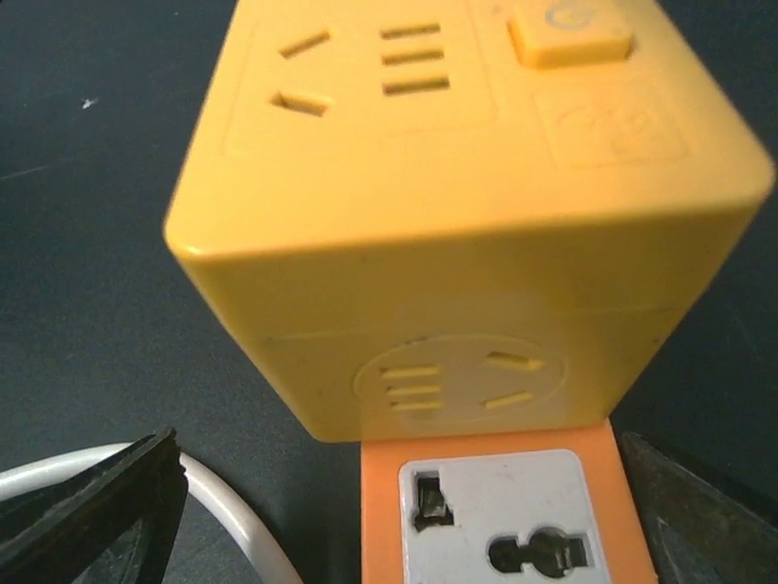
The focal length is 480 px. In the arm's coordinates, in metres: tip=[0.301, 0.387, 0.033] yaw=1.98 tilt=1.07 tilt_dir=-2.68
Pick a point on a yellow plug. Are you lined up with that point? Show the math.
Yellow plug: pixel (452, 212)
Going straight down, the gripper lands at: (397, 459)
Gap right in the picture ≈ 0.012 m
Gap up in the picture ≈ 0.005 m
Picture right, in the arm's axes = (cos(yaw), sin(yaw)) = (cos(1.98), sin(1.98)) = (-0.398, 0.917)
Picture up, in the arm's axes = (-sin(yaw), cos(yaw)) = (-0.917, -0.398)
Move = gap right · picture right + gap up · picture up = 0.012 · (-0.398, 0.917) + 0.005 · (-0.917, -0.398) = (-0.009, 0.009) m
Target = tip + move = (0.301, 0.387) + (-0.009, 0.009) = (0.292, 0.396) m
Distance to move = √((-0.009)² + 0.009²) = 0.013 m
Lined up (within 0.02 m)? 0.013 < 0.02, so yes
